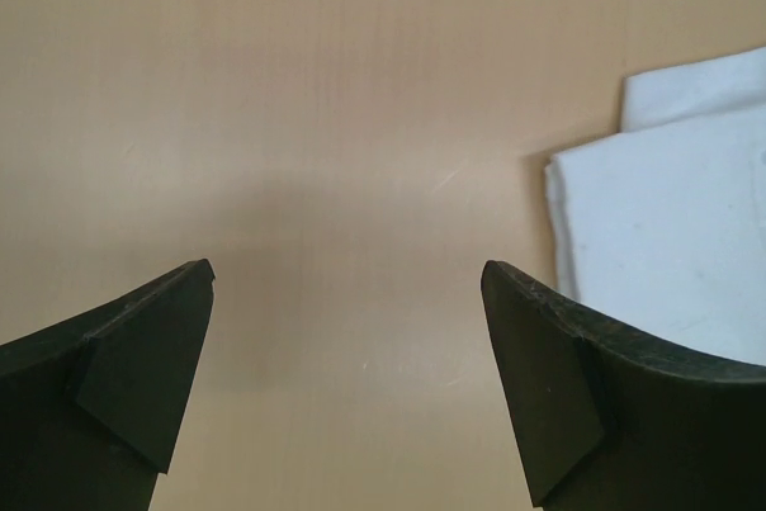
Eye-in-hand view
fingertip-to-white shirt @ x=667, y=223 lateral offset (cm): right: 18.7
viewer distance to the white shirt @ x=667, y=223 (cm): 29.4
